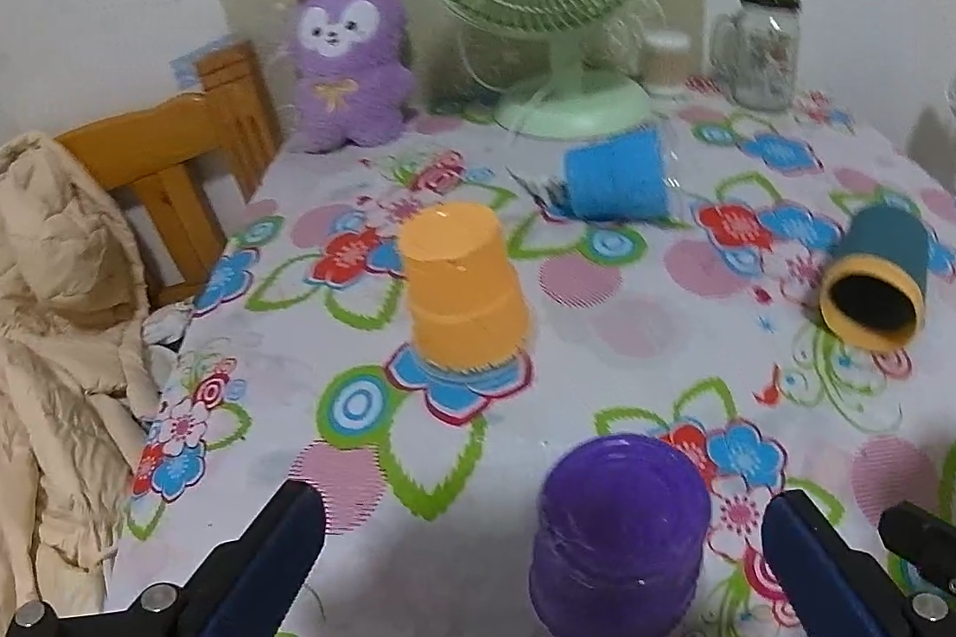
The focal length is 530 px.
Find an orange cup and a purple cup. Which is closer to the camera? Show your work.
Orange cup: at (468, 305), depth ≈ 26.3 cm
Purple cup: at (621, 505), depth ≈ 15.2 cm
Depths: 15.2 < 26.3
Closer: purple cup
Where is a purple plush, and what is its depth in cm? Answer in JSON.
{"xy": [348, 28], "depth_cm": 46.4}
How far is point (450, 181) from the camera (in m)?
0.458
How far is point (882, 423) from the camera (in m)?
0.247
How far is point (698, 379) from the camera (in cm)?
28.1
